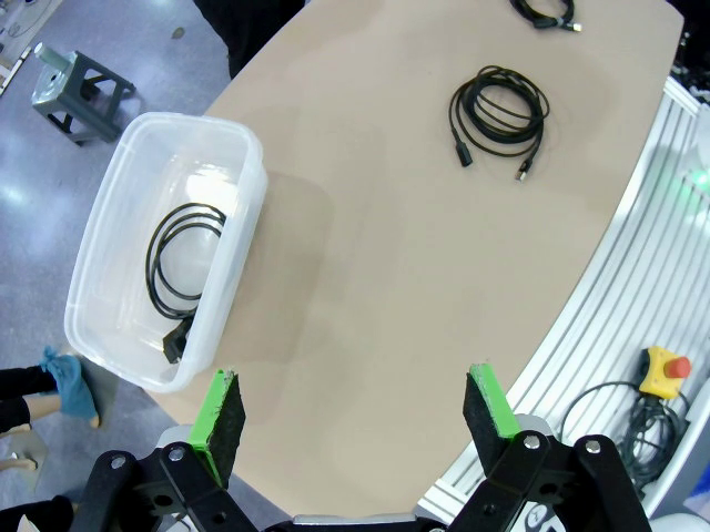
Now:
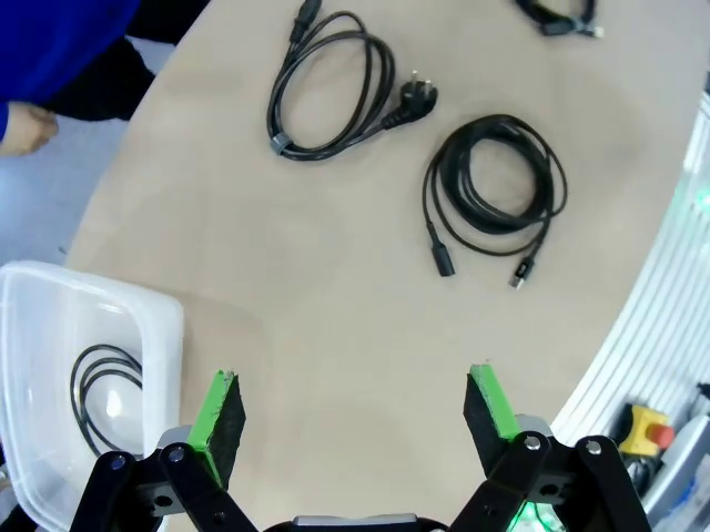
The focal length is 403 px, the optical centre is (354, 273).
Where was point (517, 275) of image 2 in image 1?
[520, 170]
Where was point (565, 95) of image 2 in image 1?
[551, 64]
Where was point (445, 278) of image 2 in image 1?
[464, 168]
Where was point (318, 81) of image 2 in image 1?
[382, 48]
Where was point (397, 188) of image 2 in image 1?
[432, 110]
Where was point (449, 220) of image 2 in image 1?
[468, 130]
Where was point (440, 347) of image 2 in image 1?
[463, 219]
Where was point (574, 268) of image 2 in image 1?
[566, 174]
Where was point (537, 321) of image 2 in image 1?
[540, 209]
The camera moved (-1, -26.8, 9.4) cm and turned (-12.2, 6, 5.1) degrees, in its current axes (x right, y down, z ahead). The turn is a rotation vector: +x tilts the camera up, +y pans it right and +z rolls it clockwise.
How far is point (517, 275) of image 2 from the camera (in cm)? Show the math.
In image 1: (520, 170)
Lens distortion: too large to triangulate
Estimated depth ≈ 39.3 cm
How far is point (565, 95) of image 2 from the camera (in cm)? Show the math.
In image 1: (551, 64)
Lens distortion: too large to triangulate
Estimated depth ≈ 38.2 cm
